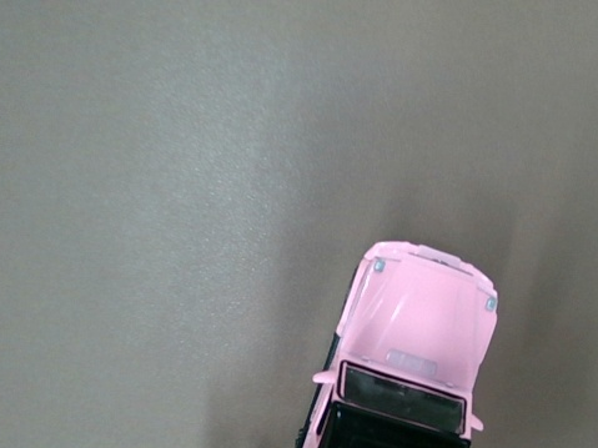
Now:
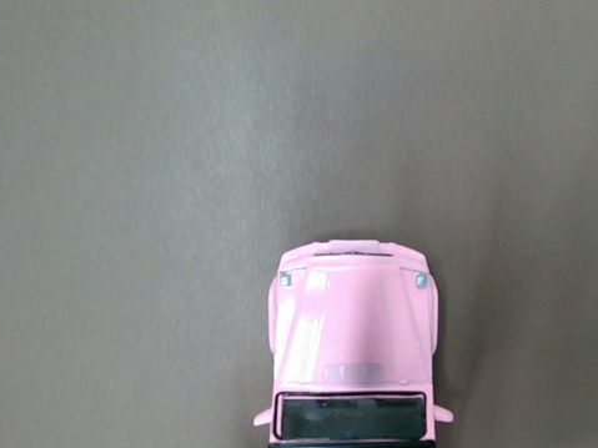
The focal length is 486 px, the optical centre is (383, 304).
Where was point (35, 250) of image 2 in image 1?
out of view
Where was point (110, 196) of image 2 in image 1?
[68, 207]
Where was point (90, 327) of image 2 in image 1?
[28, 326]
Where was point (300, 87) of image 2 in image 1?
[262, 138]
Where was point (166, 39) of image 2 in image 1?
[145, 75]
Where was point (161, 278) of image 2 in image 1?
[105, 290]
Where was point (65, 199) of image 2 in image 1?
[23, 203]
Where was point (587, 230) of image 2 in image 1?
[501, 303]
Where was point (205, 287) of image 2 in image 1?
[146, 304]
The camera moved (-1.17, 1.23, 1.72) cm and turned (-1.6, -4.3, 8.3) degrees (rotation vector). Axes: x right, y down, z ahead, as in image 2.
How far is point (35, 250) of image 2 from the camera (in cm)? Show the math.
Same point in image 1: out of view, so can't triangulate
Estimated depth ≈ 16.1 cm
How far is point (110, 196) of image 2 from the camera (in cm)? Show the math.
Same point in image 1: (68, 207)
Lens distortion: small
Corrected for the turn = (68, 207) rotated by (1.6, 4.3, -8.3) degrees = (105, 240)
Parallax in y = 240 − 196 = 44 px
Pixels from centre = 240 − 304 = -64 px
Depth = (focal length × move down − pixels from centre × move ahead) ÷ parallax = (486 × 1.23 − (-64) × 1.72) ÷ 44 = (597.78 − (-110.08)) ÷ 44 = 707.86 ÷ 44 = 16.1 cm
